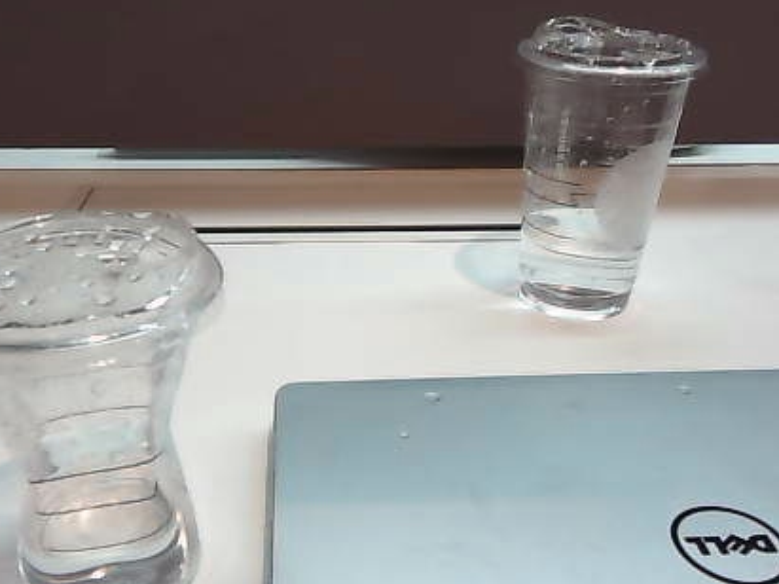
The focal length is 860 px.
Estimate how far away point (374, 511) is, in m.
0.320
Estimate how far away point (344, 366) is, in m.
0.449
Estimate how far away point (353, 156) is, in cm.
72.2
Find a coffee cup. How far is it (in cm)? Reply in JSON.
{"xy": [78, 410], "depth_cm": 24.5}
